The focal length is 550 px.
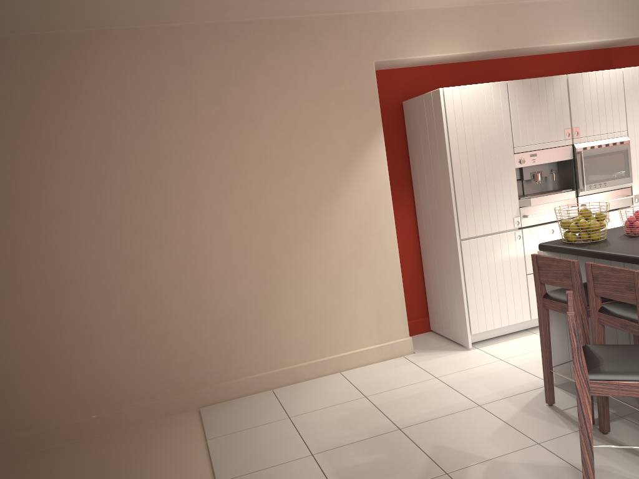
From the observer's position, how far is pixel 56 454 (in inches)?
159

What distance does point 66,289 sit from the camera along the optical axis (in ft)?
13.6

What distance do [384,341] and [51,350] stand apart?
8.89 feet

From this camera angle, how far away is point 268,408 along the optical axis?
427cm

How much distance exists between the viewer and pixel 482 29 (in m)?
4.99

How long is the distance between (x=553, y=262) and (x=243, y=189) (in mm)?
2379

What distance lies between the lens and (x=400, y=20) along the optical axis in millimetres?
4755

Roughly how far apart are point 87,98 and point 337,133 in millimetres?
1962

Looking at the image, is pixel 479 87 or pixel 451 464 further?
pixel 479 87

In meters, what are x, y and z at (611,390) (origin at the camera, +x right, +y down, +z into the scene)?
(1.19, 0.63, 2.26)

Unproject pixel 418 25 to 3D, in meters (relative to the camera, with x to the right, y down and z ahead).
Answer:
(0.86, -1.83, 4.81)

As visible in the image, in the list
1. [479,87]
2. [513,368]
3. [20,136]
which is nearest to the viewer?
[20,136]

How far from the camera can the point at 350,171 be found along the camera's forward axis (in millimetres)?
4726

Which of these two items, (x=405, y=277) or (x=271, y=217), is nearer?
(x=271, y=217)

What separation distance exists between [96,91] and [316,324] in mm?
2528

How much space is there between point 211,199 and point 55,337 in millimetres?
1552

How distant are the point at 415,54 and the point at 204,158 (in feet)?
6.71

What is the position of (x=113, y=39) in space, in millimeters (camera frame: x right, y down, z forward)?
(-1531, -1461, 4108)

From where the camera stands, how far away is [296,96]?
4.54m

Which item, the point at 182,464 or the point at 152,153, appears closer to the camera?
the point at 182,464

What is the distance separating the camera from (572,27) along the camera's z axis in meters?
5.27

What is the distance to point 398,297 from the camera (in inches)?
195

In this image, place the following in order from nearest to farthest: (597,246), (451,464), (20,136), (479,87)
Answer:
1. (451,464)
2. (597,246)
3. (20,136)
4. (479,87)
